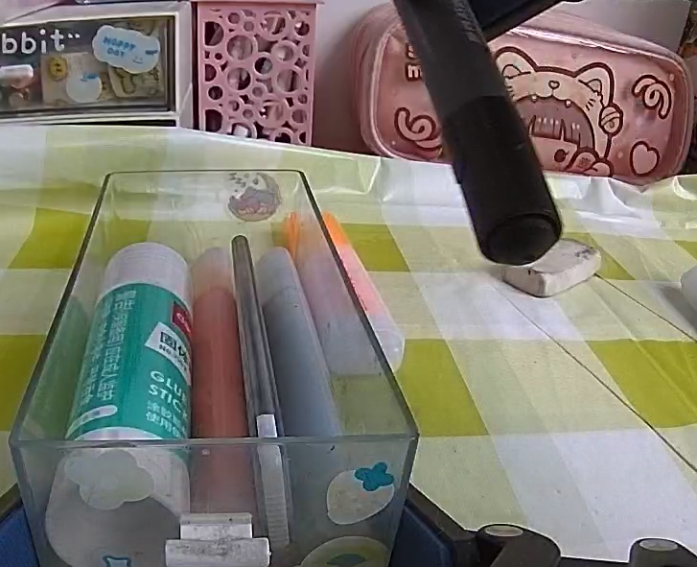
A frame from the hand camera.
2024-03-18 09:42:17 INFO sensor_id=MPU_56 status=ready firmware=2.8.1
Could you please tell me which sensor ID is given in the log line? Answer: MPU_56
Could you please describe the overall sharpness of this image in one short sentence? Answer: The image is a little soft and grainy, but the main objects are still easy to make out.
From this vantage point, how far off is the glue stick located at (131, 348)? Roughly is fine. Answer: approx. 162 mm
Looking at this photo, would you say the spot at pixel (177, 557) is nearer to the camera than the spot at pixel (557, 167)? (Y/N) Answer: Y
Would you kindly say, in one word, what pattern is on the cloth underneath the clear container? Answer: Checkered
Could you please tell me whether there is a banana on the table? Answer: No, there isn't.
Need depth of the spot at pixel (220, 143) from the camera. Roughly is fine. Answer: approx. 323 mm
